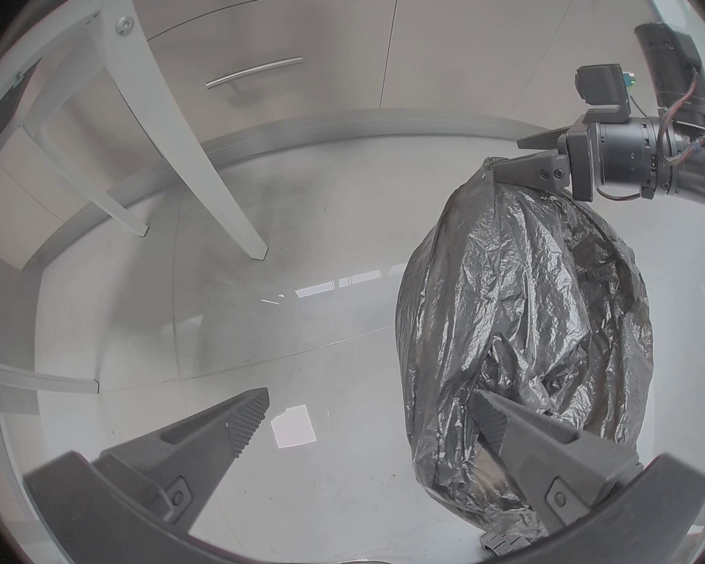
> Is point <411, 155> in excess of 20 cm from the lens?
yes
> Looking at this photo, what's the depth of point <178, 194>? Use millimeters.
~421 mm
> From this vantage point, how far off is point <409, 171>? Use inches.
~18.1 in
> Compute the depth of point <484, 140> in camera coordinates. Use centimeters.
~54.4 cm
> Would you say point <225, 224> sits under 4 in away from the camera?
no
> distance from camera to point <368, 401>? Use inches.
~11.7 in
